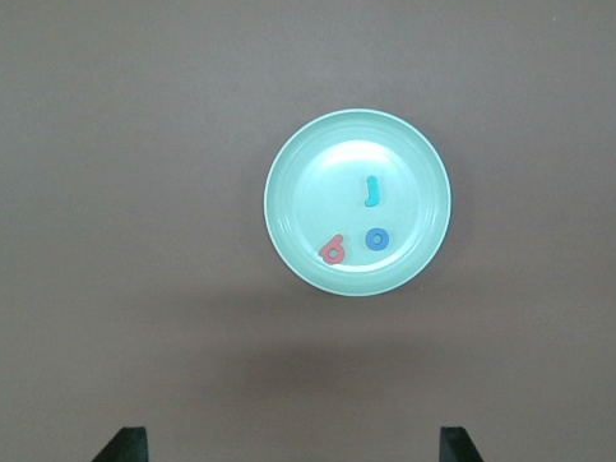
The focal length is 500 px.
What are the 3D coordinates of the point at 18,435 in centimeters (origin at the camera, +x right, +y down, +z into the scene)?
(-34.7, 24.6, 59.2)

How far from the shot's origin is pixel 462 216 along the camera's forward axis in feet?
1.786

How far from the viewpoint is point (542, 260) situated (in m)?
0.546

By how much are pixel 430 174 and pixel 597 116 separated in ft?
0.640

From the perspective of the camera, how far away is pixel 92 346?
576 millimetres

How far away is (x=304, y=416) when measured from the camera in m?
0.576

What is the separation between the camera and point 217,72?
0.538m

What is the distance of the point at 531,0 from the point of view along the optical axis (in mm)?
517

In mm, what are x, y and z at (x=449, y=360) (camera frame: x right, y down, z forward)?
(165, 151, 562)

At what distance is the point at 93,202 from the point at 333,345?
31.3 cm

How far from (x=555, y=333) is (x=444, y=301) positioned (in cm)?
13.6

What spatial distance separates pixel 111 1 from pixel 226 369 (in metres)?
0.419

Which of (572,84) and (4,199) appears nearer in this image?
(572,84)

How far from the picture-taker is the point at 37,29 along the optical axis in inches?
21.28

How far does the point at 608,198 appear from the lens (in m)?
0.536

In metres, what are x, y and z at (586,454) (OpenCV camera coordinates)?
(0.335, 0.269, 0.567)

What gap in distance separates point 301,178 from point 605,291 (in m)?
0.369

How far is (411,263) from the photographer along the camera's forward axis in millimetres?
532

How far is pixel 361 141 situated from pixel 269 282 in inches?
7.36
